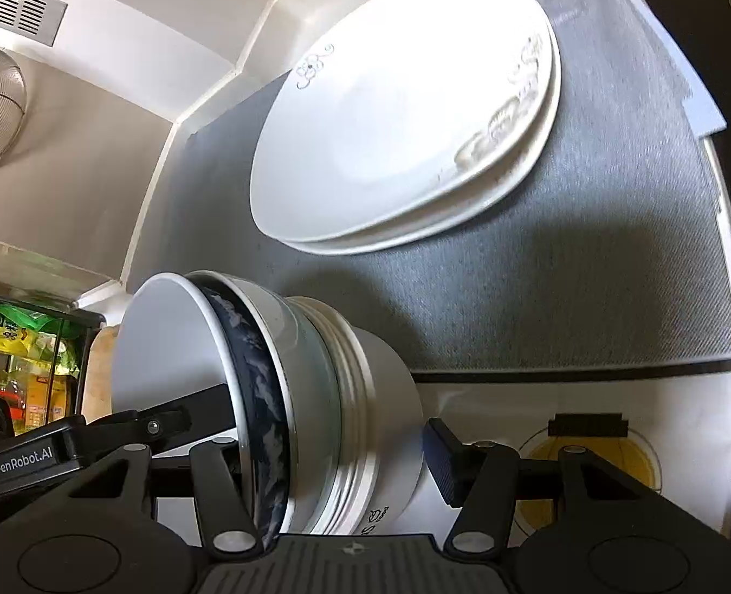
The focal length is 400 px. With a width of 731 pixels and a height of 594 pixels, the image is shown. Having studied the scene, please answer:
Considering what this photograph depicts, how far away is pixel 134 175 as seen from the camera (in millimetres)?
422

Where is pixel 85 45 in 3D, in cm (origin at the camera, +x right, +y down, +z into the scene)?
(-30.3, -28.8, 30.6)

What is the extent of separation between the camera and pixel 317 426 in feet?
0.358

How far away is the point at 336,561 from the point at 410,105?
9.54 inches

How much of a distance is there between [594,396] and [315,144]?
237mm

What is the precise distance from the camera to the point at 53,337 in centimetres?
55.2

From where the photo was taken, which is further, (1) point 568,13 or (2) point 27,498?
(1) point 568,13

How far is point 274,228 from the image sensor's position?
228 mm

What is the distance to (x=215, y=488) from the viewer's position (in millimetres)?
70

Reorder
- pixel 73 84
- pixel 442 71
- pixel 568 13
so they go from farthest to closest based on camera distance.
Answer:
pixel 73 84 → pixel 442 71 → pixel 568 13

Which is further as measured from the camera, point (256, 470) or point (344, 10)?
point (344, 10)

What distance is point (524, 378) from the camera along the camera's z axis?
0.156 metres

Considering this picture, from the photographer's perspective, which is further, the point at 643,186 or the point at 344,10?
the point at 344,10

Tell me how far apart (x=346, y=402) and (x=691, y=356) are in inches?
4.91

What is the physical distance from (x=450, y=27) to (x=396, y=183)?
0.121 metres

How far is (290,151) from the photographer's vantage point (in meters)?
0.274

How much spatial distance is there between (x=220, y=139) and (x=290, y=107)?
0.575ft

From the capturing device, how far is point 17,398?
0.486m

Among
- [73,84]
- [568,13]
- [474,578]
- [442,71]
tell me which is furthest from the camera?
[73,84]

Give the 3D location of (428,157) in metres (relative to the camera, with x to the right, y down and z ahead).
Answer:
(0.034, -0.075, 0.208)

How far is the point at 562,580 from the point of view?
4.2cm

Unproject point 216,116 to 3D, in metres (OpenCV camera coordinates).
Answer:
(-0.176, -0.220, 0.433)

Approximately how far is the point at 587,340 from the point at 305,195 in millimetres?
188
